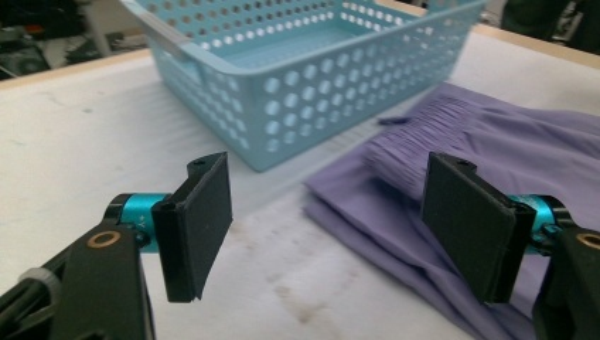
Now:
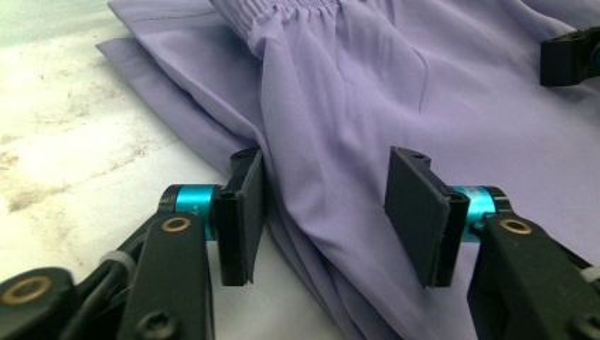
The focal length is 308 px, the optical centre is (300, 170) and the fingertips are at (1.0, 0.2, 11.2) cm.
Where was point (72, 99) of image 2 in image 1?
[299, 244]
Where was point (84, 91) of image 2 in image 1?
[302, 237]
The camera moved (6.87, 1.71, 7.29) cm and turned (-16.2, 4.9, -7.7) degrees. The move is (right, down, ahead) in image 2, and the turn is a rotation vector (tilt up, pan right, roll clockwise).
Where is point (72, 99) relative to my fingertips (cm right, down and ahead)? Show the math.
Match in image 1: (299, 244)
Lens distortion: small
With the camera's turn undone = (299, 244) rotated by (16.2, -4.9, 7.7) degrees = (269, 153)
Shift in x = 269 - 72 = 197 px
Pixels from centre = 269 - 300 = -31 px
Depth = (focal length * move right - pixels from centre * move ahead) / shift = (308 * 6.87 - (-31) * 7.29) / 197 = (2115.96 - (-225.99)) / 197 = 2341.95 / 197 = 11.9 cm
Right of the camera = (x - centre x) * depth / focal length = (72 - 300) * 11.9 / 308 = -8.8 cm
Down from the camera = (y - centre y) * depth / focal length = (99 - 170) * 11.9 / 308 = -2.7 cm
From the fingertips = (right, down, depth) - fingertips = (-8.8, -2.7, 11.9) - (1.0, 0.2, 11.2) = (-9.8, -2.9, 0.7) cm
Between the fingers? no
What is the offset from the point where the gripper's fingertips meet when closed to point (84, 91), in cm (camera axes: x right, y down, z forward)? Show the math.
Match in image 1: (302, 237)
Lens distortion: small
With the camera's turn undone = (302, 237) rotated by (16.2, -4.9, 7.7) degrees = (273, 147)
Shift in x = 273 - 84 = 189 px
Pixels from centre = 273 - 300 = -27 px
Depth = (focal length * move right - pixels from centre * move ahead) / shift = (308 * 6.87 - (-27) * 7.29) / 189 = (2115.96 - (-196.83)) / 189 = 2312.79 / 189 = 12.2 cm
Right of the camera = (x - centre x) * depth / focal length = (84 - 300) * 12.2 / 308 = -8.6 cm
Down from the camera = (y - centre y) * depth / focal length = (91 - 170) * 12.2 / 308 = -3.1 cm
From the fingertips = (right, down, depth) - fingertips = (-8.6, -3.1, 12.2) - (1.0, 0.2, 11.2) = (-9.6, -3.3, 1.0) cm
Between the fingers? no
